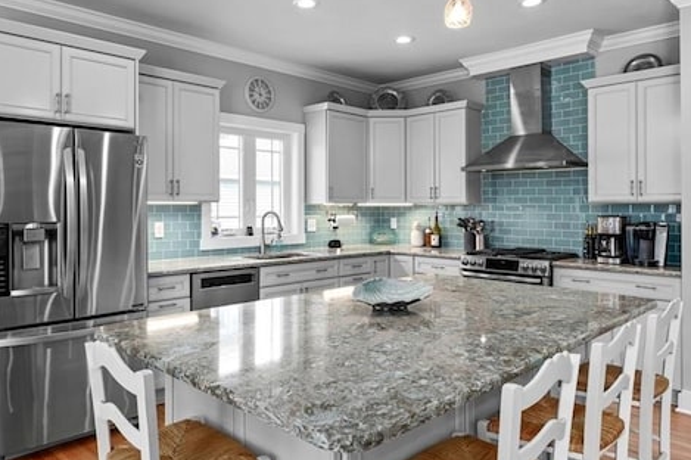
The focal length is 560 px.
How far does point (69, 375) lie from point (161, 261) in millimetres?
1246

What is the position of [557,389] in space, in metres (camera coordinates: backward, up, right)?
(-2.72, -0.74, 0.98)

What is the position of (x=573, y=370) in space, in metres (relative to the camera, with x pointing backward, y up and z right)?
(-1.50, -0.36, 0.58)

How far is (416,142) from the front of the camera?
5.62 metres

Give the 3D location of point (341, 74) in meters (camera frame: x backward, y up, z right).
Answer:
(-5.64, 1.59, -0.05)

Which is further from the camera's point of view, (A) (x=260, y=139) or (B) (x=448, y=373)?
(A) (x=260, y=139)

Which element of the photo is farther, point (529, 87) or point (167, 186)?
point (529, 87)

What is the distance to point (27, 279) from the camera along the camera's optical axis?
283 cm

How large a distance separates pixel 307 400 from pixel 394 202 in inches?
176

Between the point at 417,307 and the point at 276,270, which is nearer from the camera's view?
the point at 417,307

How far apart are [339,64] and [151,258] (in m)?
2.52

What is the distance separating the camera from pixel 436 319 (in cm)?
221

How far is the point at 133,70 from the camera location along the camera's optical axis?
3.31m

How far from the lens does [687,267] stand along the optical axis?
374 centimetres

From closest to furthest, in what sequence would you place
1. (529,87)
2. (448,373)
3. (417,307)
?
(448,373) < (417,307) < (529,87)

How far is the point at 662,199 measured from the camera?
4121 millimetres

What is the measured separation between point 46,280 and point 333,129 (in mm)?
3074

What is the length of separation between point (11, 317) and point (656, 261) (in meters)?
4.16

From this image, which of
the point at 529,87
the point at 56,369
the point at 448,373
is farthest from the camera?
the point at 529,87

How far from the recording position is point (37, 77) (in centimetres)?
290

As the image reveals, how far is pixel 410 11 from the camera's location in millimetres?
3851

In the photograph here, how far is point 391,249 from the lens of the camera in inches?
214

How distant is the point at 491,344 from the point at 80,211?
7.50 feet
